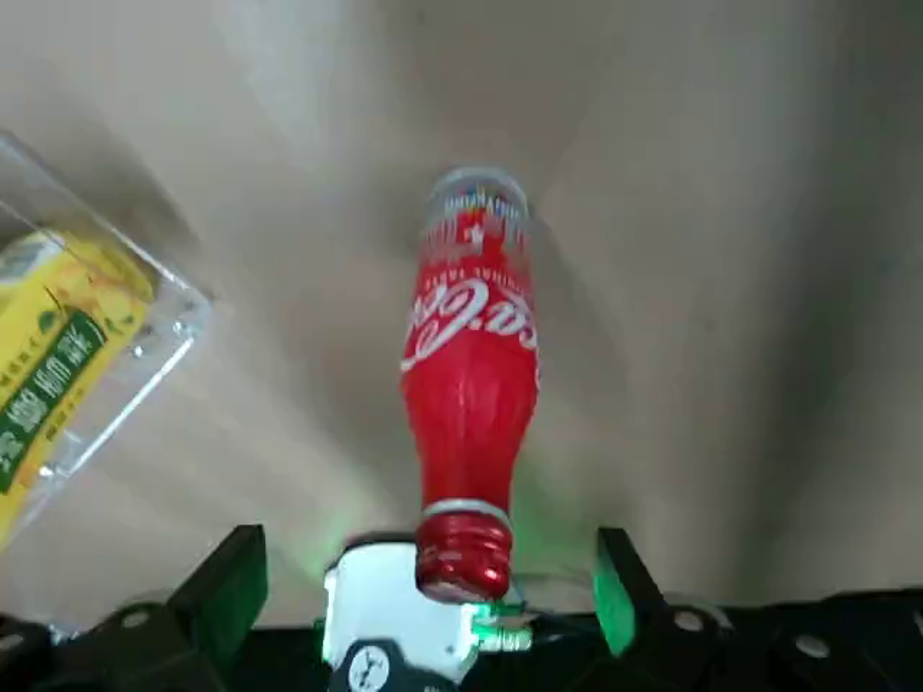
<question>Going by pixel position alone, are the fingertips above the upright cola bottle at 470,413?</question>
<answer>no</answer>
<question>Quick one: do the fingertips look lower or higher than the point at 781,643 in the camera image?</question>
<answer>higher</answer>
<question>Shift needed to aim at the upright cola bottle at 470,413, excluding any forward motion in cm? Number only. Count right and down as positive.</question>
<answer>[+1.0, -2.8]</answer>
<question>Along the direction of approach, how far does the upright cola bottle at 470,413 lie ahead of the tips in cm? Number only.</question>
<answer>2.9</answer>
